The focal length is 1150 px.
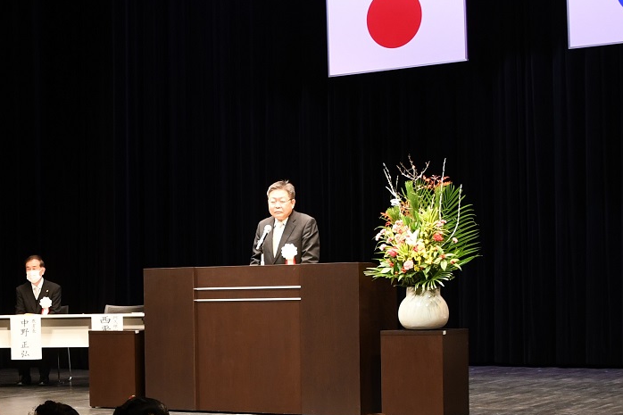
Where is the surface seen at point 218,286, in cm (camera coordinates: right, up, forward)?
(-55, -47, 683)

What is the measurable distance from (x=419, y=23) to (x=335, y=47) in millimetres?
865

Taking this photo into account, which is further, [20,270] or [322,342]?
[20,270]

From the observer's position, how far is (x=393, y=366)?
6301 mm

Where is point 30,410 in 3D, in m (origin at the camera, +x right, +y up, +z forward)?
(-1.79, -1.29, 7.32)

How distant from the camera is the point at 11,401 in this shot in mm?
8084

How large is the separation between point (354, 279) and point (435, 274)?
0.44 metres

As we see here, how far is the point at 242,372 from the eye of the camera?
6748mm

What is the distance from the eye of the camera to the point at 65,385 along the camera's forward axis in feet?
30.6

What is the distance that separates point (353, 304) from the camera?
6.30m

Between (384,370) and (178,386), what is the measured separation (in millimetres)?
1385

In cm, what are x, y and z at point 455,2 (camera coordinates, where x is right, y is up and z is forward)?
(117, 167, 930)

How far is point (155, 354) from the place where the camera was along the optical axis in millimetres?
7075

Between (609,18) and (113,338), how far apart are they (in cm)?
432

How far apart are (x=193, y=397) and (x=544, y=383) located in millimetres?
2887

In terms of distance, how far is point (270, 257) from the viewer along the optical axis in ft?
23.2

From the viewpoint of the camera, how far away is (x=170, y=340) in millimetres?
6999

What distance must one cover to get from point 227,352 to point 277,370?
35cm

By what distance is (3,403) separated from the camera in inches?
311
